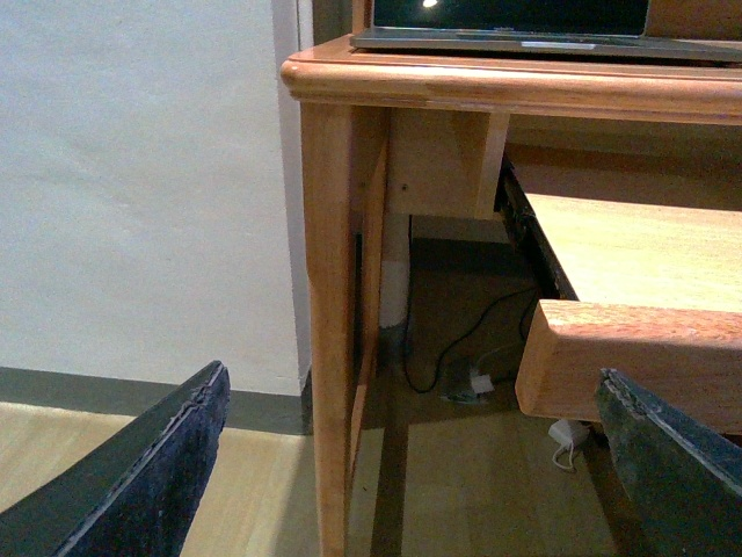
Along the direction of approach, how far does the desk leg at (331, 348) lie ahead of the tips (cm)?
26.7
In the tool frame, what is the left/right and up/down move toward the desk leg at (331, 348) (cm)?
4.5 to the left, then 19.8 down
